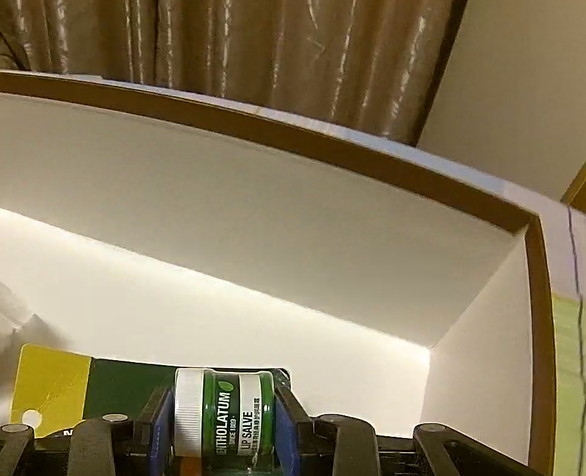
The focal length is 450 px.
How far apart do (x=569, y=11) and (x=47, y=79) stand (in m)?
0.568

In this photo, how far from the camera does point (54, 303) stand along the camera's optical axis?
23.8 centimetres

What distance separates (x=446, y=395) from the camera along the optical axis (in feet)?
0.662

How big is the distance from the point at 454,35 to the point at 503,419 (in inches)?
44.96

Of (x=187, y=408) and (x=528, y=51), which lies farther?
(x=528, y=51)

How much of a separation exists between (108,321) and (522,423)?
0.210 metres

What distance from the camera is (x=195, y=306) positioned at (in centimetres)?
25.1

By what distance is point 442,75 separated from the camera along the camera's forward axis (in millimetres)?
1137

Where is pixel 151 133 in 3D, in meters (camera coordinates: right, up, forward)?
(-0.061, 0.047, 0.194)

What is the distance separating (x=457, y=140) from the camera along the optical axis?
0.899 meters

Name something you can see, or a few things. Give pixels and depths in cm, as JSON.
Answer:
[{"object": "green lip salve jar", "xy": [233, 413], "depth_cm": 12.6}]

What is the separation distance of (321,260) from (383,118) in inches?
46.17

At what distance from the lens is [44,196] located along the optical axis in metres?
0.249

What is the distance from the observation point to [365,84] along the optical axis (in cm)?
125.8

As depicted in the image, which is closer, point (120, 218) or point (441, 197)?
point (441, 197)

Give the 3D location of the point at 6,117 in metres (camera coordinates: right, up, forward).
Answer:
(-0.150, 0.070, 0.206)

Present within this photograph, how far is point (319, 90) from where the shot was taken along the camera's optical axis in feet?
4.328

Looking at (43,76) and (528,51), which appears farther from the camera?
(528,51)
